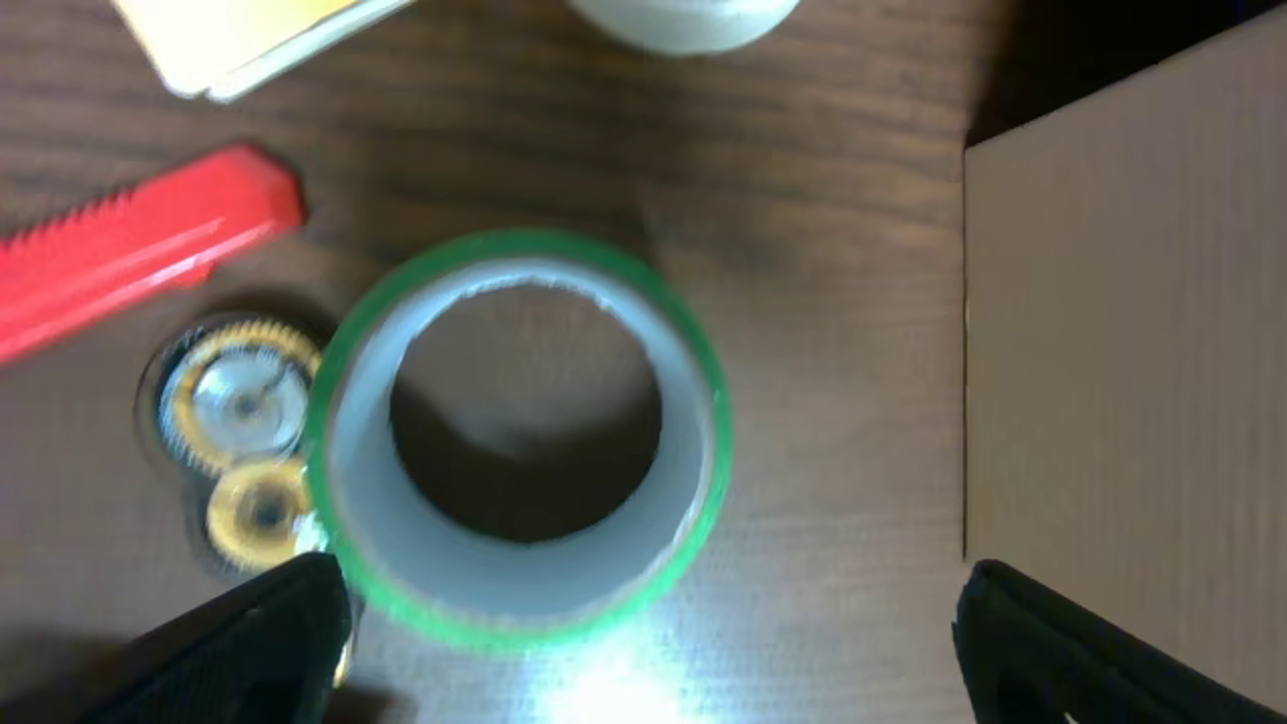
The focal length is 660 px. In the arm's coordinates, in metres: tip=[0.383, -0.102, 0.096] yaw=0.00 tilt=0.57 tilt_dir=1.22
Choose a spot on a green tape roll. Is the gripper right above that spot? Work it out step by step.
Green tape roll: pixel (493, 594)
Where the gripper would land: (577, 503)
Offset right in the picture: about -0.022 m
Offset up in the picture: about -0.011 m
Picture right, in the arm's axes = (cos(yaw), sin(yaw)) = (cos(0.00), sin(0.00)) = (1.000, 0.000)
Picture up, in the arm's axes = (-sin(yaw), cos(yaw)) = (0.000, 1.000)
Move = offset right * picture right + offset up * picture up = -0.022 * (1.000, 0.000) + (-0.011) * (0.000, 1.000) = (-0.022, -0.011) m
New position = tip + move = (0.383, -0.102) + (-0.022, -0.011) = (0.361, -0.113) m
Distance to move = sqrt((-0.022)^2 + (-0.011)^2) = 0.025 m
Lined up (within 0.02 m)? 0.025 >= 0.02, so no
